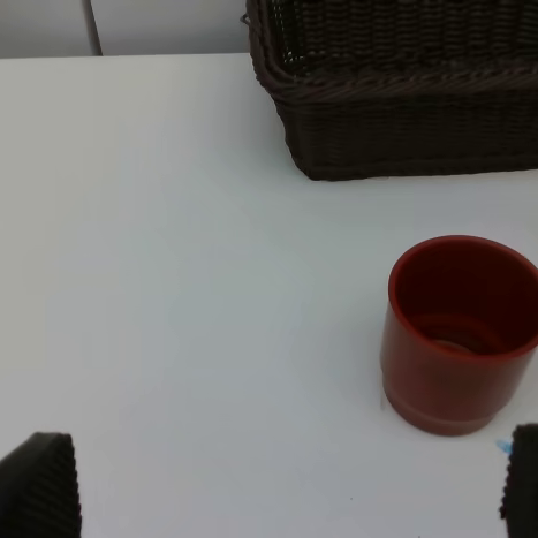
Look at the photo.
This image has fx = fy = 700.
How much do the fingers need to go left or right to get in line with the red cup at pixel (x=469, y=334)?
12.3 cm right
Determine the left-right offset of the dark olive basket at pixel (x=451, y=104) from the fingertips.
12.5 cm right
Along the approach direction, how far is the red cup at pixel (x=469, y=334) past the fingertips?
29.1 cm
